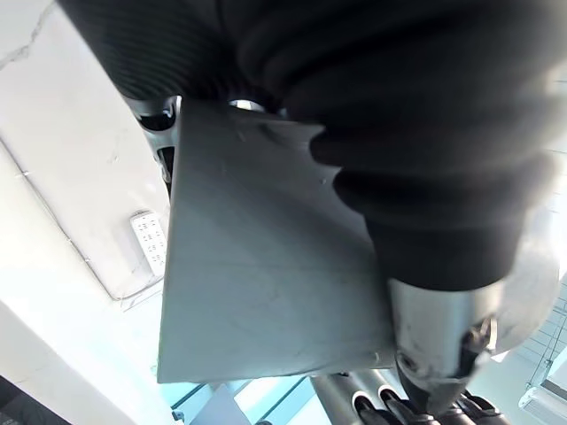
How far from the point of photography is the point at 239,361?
80 mm

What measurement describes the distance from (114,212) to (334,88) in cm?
82.0

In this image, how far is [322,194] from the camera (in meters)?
0.080

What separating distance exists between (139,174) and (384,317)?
30.65 inches

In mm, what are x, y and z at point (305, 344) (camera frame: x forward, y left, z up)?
(81, -4, -38)

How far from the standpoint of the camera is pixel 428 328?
0.229 feet

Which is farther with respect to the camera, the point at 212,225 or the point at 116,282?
the point at 116,282

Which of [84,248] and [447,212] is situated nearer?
[447,212]

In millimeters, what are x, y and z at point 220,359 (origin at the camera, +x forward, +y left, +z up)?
(78, 21, -41)

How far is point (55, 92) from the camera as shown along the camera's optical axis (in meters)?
0.556

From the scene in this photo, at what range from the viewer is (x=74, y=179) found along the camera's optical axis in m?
0.633

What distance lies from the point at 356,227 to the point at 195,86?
0.061 metres

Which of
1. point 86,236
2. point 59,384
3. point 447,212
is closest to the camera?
point 447,212

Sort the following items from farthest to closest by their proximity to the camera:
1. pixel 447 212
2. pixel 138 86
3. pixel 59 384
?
pixel 59 384 > pixel 138 86 > pixel 447 212

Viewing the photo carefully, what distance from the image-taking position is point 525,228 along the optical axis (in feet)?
0.213

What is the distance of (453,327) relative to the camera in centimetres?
6.7

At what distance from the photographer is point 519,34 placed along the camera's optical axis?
0.037 m

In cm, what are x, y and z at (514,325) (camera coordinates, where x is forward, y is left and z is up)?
(8.3, -6.9, -3.3)

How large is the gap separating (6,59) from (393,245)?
77.2 cm

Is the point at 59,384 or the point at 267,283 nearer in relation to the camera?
the point at 267,283

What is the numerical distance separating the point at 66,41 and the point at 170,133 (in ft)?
2.246

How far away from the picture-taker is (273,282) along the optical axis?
0.249 ft

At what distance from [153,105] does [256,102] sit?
31 mm
